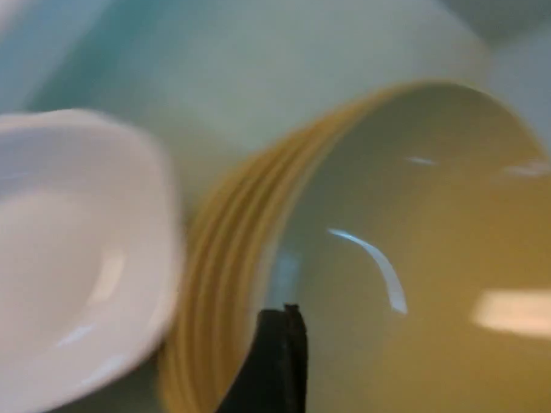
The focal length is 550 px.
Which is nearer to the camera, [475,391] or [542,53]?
[475,391]

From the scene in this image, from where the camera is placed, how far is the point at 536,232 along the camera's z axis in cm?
30.4

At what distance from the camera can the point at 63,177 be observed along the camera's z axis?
0.268 metres

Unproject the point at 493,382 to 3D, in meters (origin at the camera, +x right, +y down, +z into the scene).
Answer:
(0.113, 0.092, 0.293)

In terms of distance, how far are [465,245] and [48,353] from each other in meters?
0.224

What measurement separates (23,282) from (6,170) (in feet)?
0.177

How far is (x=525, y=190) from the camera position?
0.994ft

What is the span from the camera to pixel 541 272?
30.5 cm

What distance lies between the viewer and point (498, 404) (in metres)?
0.287

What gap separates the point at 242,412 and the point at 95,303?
20.4 cm

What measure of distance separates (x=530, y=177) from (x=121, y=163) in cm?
21.4

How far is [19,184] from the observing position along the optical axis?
0.261m

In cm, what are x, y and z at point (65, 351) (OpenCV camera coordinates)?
(-9.8, 6.8, 24.9)

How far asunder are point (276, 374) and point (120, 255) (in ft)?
0.653

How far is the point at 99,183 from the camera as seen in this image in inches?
10.78

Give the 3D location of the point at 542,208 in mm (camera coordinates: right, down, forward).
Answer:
(141, 1, 302)

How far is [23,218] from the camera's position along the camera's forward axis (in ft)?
0.856

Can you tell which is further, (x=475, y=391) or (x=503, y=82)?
(x=503, y=82)

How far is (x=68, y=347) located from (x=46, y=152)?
0.094 meters

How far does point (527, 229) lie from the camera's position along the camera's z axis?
1.002 ft
